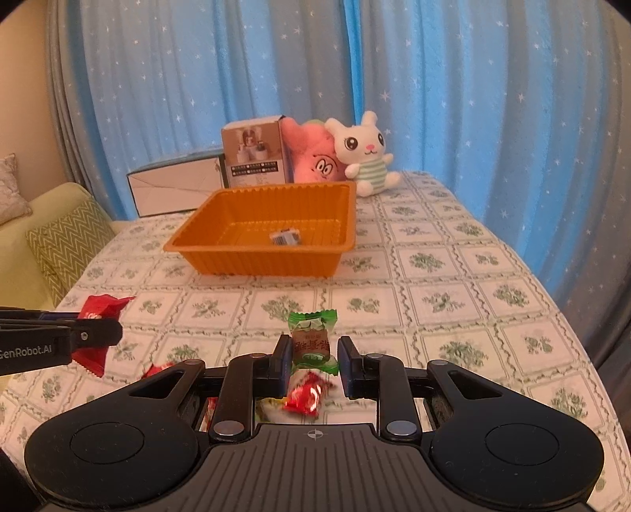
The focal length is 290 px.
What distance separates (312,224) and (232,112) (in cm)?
66.4

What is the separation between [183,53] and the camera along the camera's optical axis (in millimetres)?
733

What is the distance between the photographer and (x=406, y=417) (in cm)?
6.1

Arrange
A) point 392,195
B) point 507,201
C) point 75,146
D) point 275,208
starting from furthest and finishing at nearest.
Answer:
point 75,146, point 507,201, point 392,195, point 275,208

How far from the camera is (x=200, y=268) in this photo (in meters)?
0.428

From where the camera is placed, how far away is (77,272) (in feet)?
3.155

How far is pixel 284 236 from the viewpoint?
1.512ft

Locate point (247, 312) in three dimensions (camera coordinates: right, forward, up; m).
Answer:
(-0.085, 0.364, -0.051)

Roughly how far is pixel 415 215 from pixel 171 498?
0.563 meters

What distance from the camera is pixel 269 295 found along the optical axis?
38.7 centimetres

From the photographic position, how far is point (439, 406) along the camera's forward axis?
7.1 cm

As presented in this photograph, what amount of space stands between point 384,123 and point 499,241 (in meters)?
0.471

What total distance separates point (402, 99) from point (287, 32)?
404 millimetres

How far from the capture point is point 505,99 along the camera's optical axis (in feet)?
1.982

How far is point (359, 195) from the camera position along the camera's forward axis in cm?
60.7

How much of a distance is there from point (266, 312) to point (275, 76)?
2.528 feet

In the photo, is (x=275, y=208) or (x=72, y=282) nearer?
(x=275, y=208)

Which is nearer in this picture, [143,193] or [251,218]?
[251,218]

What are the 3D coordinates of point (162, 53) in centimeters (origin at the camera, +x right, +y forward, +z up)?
(-55.3, 74.1, 79.8)

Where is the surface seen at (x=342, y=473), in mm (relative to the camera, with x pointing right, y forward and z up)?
(5, 44, -36)

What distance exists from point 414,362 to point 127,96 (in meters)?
1.396

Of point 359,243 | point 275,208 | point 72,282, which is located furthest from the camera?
point 72,282

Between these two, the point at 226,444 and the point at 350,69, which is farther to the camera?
the point at 350,69
